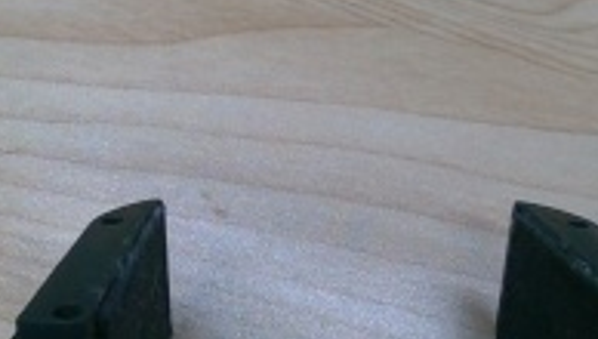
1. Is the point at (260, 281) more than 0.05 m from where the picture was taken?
yep
